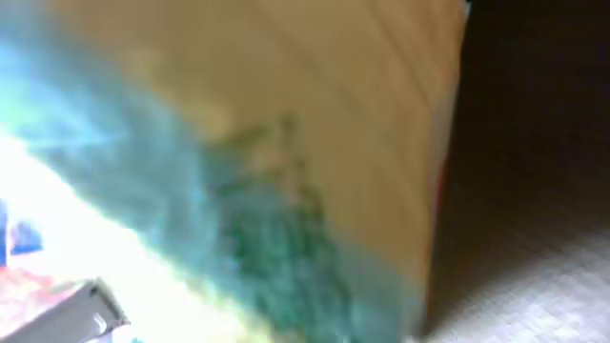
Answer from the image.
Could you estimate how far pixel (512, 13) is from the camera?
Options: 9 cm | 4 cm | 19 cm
9 cm
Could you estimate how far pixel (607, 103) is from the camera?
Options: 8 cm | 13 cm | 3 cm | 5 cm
8 cm
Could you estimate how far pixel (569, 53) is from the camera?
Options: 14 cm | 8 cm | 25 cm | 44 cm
8 cm
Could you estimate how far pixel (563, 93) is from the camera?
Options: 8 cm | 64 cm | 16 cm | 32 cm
8 cm
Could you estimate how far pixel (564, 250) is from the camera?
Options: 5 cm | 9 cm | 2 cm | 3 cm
9 cm
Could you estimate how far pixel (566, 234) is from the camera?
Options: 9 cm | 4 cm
9 cm
